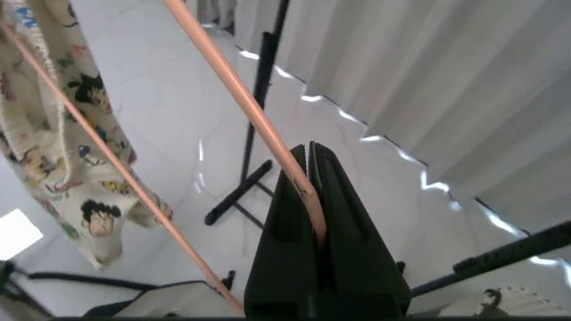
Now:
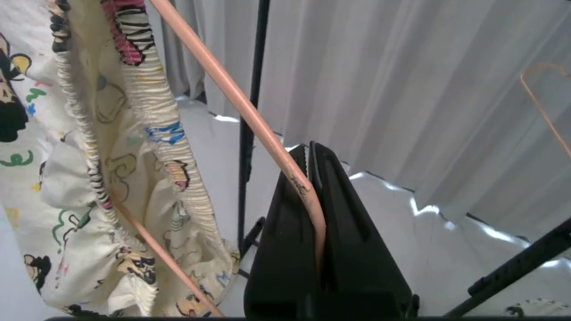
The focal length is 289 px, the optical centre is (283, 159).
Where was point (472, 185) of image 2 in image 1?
[489, 169]
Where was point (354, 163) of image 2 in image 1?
[373, 125]
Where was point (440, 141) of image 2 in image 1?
[468, 118]
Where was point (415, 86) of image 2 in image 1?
[458, 52]
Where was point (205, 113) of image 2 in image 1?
[232, 46]
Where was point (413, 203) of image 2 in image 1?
[423, 177]
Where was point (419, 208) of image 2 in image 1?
[429, 182]
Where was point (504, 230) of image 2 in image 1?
[509, 221]
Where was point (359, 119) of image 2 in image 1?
[389, 79]
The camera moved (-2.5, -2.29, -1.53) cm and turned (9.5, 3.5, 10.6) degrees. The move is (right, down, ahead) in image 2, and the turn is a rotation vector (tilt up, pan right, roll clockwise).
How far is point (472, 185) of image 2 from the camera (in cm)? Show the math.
In image 1: (489, 169)
Lens distortion: small
With the camera's turn undone = (489, 169) rotated by (-9.5, -3.5, -10.6) degrees = (468, 180)
Disparity in y = 180 - 185 = -5 px, too small to triangulate
Estimated depth ~ 133.7 cm
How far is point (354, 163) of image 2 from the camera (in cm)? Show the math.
In image 1: (373, 125)
Lens distortion: small
With the camera's turn undone = (373, 125) rotated by (-9.5, -3.5, -10.6) degrees = (350, 159)
Disparity in x = 350 - 354 = -4 px, too small to triangulate
Estimated depth ~ 158.2 cm
